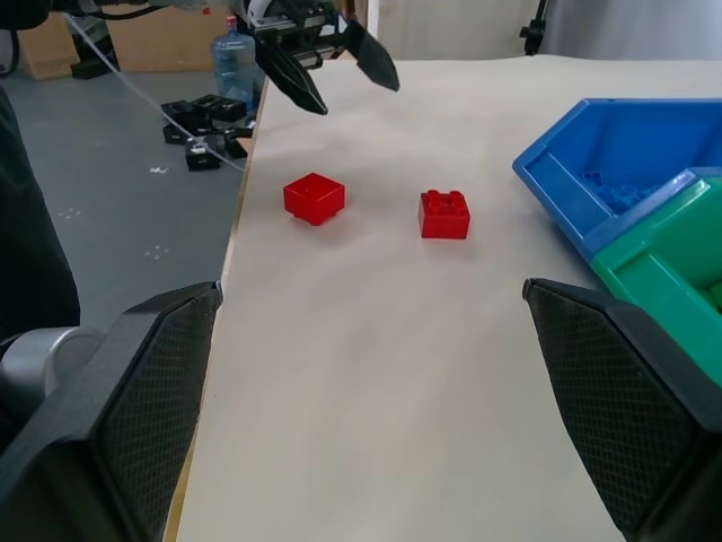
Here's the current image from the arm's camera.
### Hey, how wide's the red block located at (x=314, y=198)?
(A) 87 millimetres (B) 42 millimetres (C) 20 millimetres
B

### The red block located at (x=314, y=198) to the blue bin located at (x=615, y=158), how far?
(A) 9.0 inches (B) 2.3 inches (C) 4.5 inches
A

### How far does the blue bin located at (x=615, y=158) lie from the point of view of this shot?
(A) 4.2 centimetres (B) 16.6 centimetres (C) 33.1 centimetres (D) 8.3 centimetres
C

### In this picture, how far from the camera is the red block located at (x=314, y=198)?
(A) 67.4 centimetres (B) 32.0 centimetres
B

